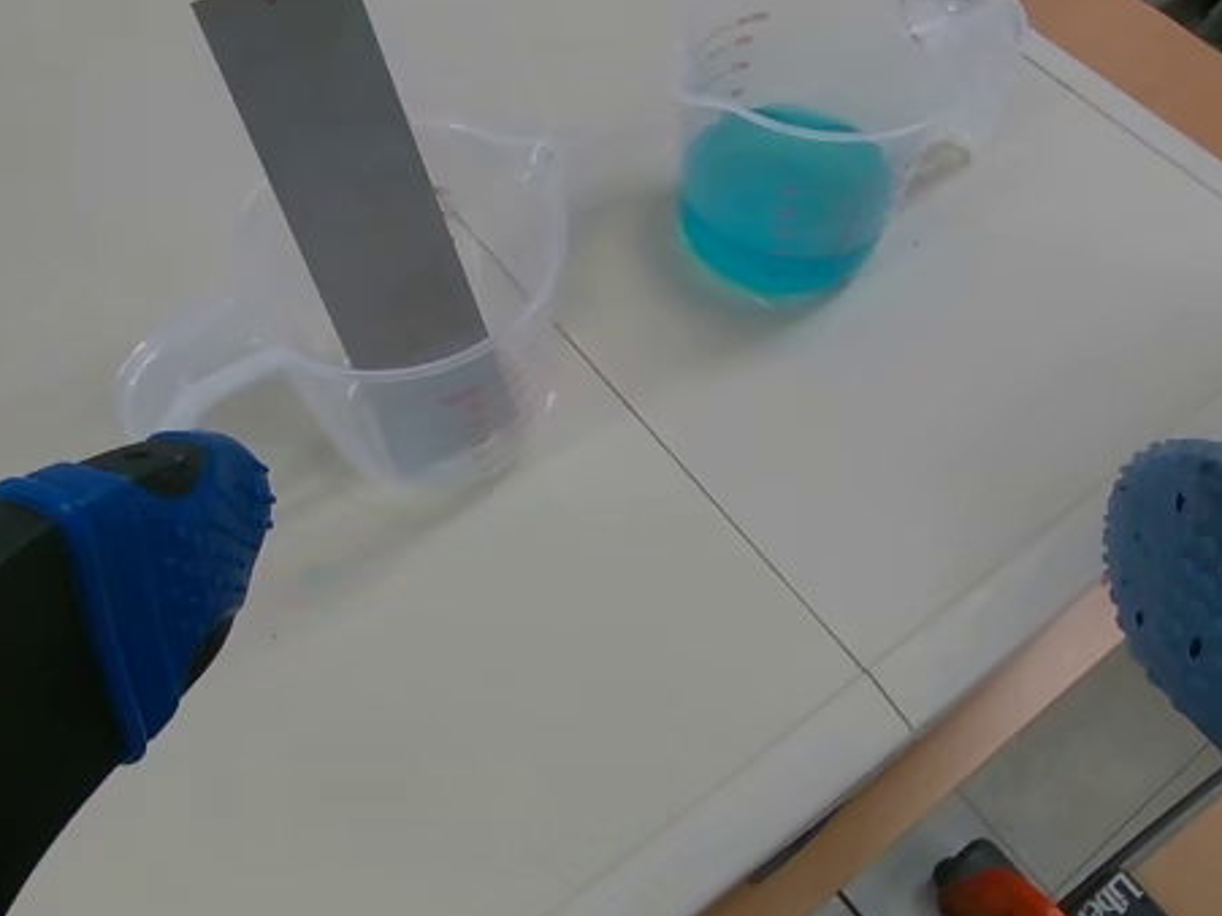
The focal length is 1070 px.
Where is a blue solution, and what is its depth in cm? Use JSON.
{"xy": [781, 210], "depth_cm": 35.1}
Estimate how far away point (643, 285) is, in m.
0.394
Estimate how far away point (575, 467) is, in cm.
35.2
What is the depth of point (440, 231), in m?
0.326
